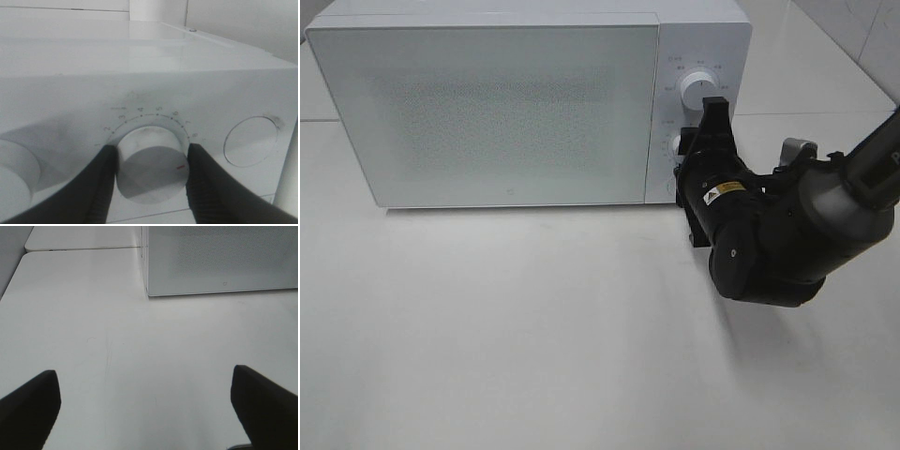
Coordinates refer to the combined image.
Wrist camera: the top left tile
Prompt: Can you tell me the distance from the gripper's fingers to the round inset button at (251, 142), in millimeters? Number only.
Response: 67

